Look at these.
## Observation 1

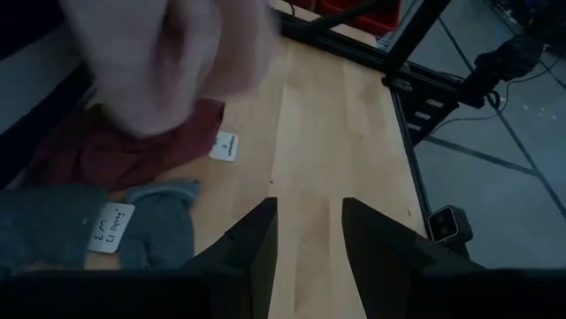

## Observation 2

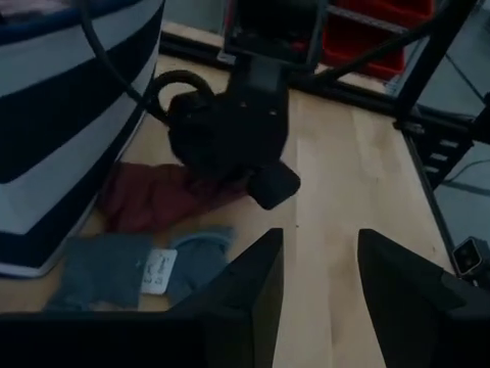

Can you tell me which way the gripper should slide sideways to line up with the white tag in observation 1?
left

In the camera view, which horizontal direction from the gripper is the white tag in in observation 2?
left

